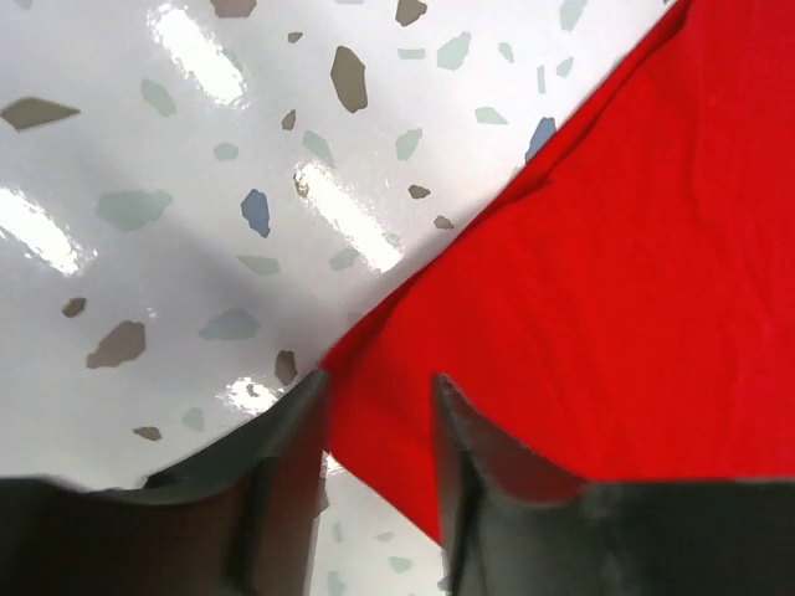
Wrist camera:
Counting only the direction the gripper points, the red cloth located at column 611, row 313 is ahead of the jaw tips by 7.3 cm.
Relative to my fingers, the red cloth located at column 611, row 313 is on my right.
